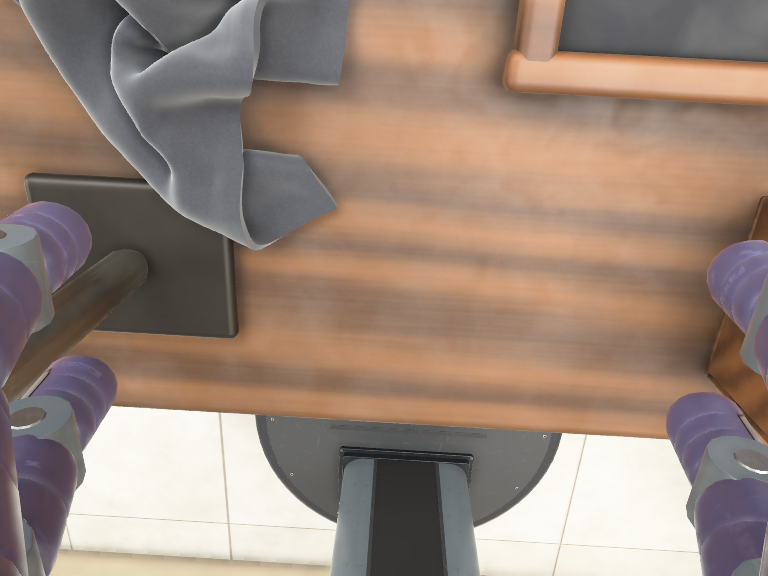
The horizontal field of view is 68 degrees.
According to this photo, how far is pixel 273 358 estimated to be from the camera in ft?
1.349

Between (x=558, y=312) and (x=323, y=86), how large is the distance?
8.41 inches

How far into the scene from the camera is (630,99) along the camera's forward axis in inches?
13.12

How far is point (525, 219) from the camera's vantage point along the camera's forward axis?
1.195 ft

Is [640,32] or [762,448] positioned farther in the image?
[640,32]

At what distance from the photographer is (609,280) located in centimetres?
37.9

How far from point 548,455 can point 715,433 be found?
1022mm

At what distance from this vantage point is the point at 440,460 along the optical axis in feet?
3.567

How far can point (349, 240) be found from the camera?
37.4 cm

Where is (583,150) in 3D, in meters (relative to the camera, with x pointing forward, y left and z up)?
(0.346, -0.122, 0.084)

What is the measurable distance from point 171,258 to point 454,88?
208 millimetres

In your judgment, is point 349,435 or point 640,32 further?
point 349,435

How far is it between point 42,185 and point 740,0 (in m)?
0.415

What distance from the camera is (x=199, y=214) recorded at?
0.330 m

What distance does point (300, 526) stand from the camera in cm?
153.6

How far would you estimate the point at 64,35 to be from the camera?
0.299 meters

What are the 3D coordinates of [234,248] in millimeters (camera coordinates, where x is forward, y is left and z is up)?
(378, 100, 26)

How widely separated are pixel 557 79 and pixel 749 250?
0.655 ft

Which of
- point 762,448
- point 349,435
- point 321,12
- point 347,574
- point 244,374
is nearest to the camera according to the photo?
point 762,448

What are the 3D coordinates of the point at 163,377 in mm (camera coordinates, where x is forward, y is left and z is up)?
(421, 164, -66)

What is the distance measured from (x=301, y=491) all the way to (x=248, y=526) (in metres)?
0.502

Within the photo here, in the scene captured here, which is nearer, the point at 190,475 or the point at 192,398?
the point at 192,398

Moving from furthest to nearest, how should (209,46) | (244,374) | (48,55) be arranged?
(244,374), (48,55), (209,46)
